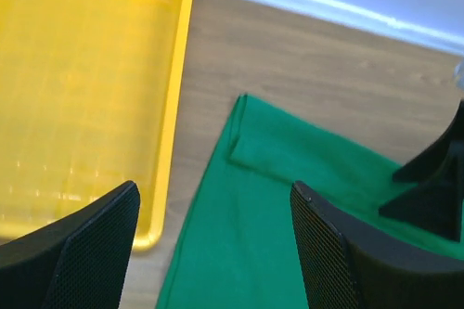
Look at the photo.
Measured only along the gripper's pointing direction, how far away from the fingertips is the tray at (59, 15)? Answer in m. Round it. 0.32
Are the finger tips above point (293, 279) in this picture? yes
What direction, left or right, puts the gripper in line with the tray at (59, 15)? left
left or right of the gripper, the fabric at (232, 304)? right
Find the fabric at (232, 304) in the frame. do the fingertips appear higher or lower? higher
